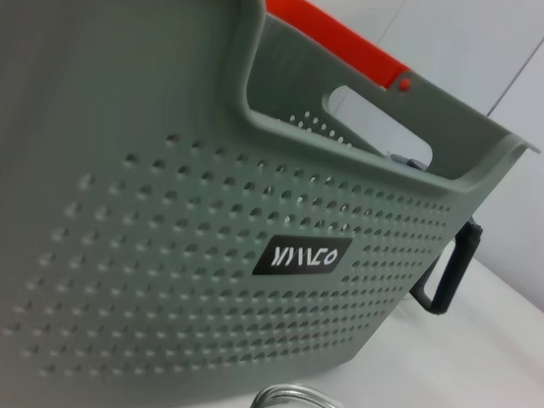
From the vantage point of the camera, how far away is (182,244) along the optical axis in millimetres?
213

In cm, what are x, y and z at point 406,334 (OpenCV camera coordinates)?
(11.6, 11.3, 51.8)

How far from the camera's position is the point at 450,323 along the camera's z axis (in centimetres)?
60.3

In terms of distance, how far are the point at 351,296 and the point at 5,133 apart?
0.704 ft

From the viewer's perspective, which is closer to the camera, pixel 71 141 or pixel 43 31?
pixel 43 31

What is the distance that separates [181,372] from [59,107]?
0.485ft

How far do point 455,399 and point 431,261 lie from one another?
15.2 centimetres

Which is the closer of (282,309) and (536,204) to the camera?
(282,309)

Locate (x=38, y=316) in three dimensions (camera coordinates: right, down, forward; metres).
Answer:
(-0.077, 0.037, 0.199)

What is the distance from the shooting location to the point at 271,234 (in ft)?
0.79

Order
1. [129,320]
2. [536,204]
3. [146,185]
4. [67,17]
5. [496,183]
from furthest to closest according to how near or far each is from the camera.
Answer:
1. [536,204]
2. [496,183]
3. [129,320]
4. [146,185]
5. [67,17]

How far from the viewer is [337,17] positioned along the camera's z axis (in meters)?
0.56

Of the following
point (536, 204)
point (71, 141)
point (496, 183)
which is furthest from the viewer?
point (536, 204)

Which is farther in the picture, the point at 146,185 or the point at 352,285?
the point at 352,285

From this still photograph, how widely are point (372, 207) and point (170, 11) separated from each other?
0.486 ft

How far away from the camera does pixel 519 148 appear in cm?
32.4

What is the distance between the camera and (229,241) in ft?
0.74

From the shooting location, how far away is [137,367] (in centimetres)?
24.4

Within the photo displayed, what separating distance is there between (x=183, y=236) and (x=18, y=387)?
0.08 metres

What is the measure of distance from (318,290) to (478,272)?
0.62 m

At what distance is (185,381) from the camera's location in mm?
272

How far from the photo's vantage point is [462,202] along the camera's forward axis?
0.34 m

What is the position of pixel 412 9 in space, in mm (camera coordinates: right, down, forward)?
(145, -202, 631)
